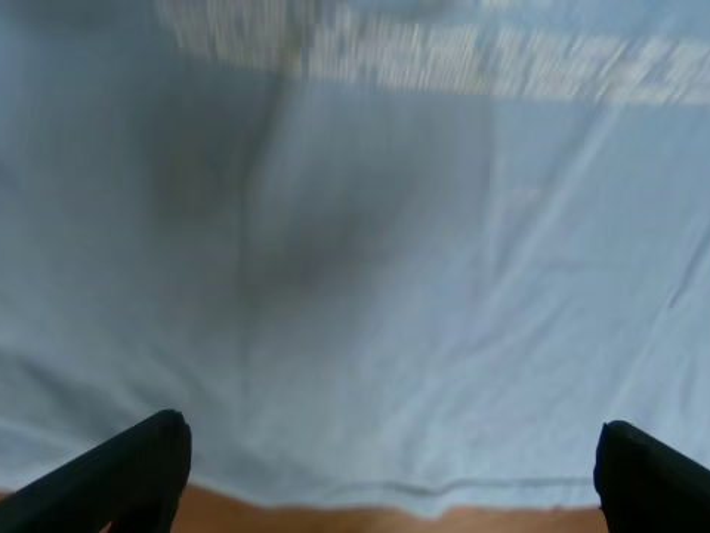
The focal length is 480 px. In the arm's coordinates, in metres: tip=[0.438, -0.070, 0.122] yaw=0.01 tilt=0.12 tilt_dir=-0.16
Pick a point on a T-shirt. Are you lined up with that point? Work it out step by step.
T-shirt: at (416, 234)
Going straight down, the gripper lands at: (361, 209)
Gap right in the image ~ 0.024 m
Gap up in the image ~ -0.012 m
Image right, in the arm's axes = (cos(yaw), sin(yaw)) = (cos(0.01), sin(0.01)) = (1.000, 0.010)
Image up, in the arm's axes = (-sin(yaw), cos(yaw)) = (-0.010, 1.000)
Move = gap right * image right + gap up * image up = 0.024 * (1.000, 0.010) + (-0.012) * (-0.010, 1.000) = (0.024, -0.012) m
Goal = tip + move = (0.438, -0.070) + (0.024, -0.012) = (0.462, -0.082) m
Distance to move = sqrt(0.024**2 + (-0.012)**2) = 0.027 m
Lined up (within 0.02 m)? 0.027 >= 0.02, so no
